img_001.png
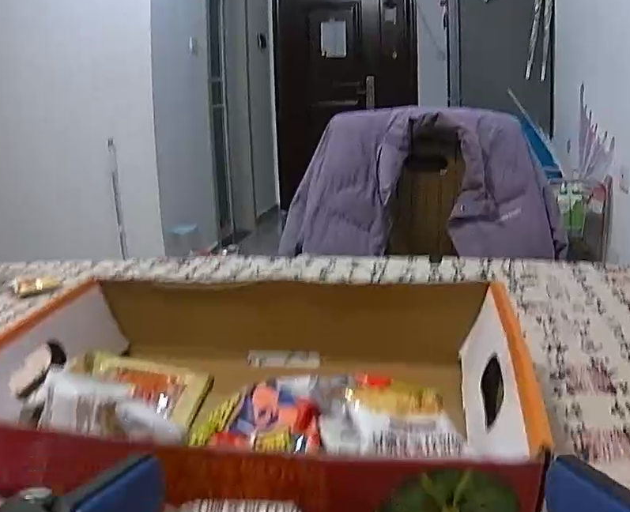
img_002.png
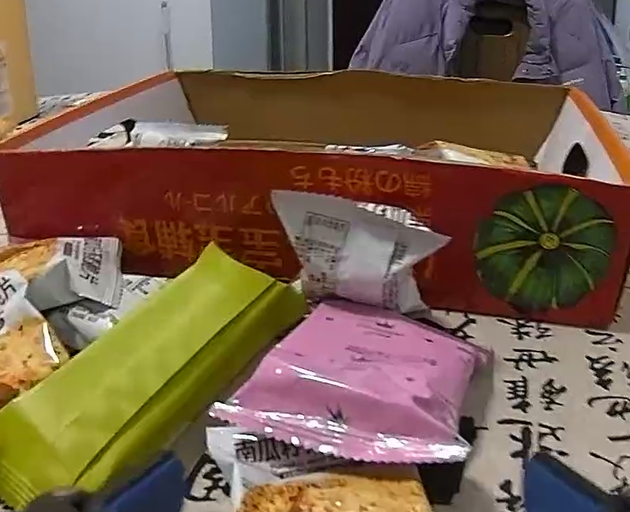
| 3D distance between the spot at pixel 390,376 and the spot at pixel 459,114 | 0.31 m |
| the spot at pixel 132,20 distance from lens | 2.80 m |
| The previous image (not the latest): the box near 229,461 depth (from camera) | 0.23 m |
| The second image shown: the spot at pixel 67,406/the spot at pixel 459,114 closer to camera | The spot at pixel 67,406 |
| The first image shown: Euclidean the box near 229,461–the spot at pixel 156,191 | 2.81 m |
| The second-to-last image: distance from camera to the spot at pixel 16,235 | 3.06 m |
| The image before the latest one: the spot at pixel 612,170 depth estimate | 1.92 m |
